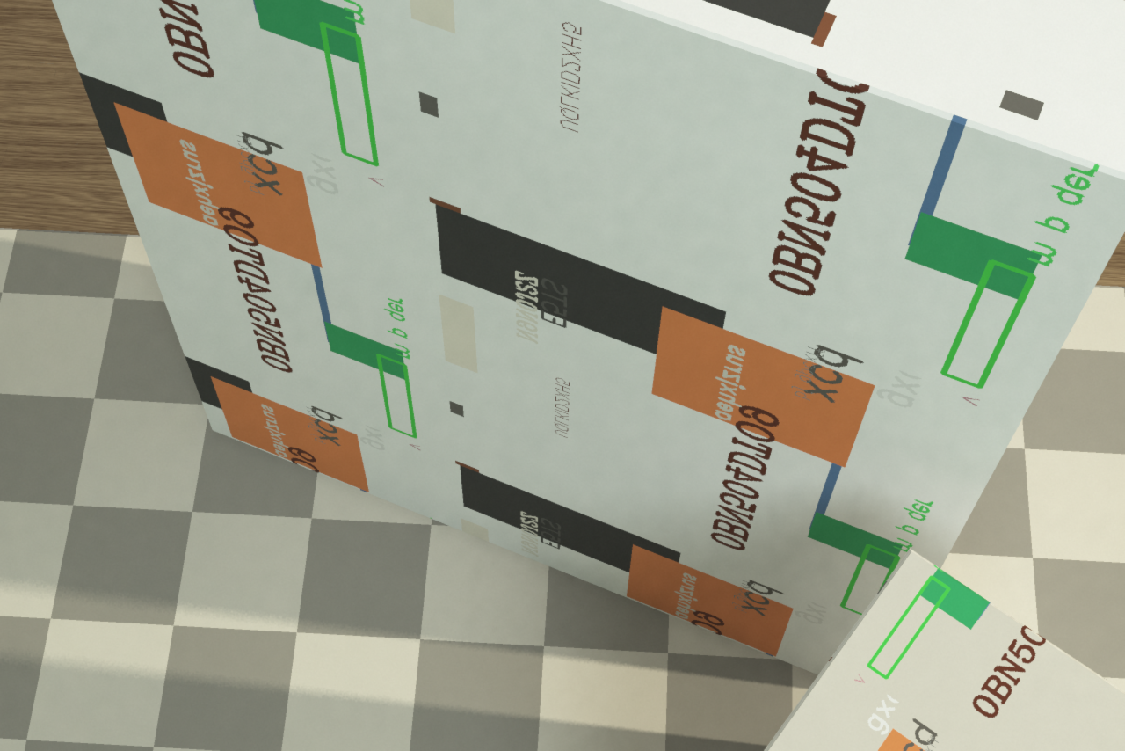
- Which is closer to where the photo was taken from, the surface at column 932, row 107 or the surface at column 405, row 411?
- The surface at column 932, row 107.
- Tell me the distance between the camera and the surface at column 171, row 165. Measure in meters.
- 0.429 metres.
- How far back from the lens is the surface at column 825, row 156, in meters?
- 0.320 metres.
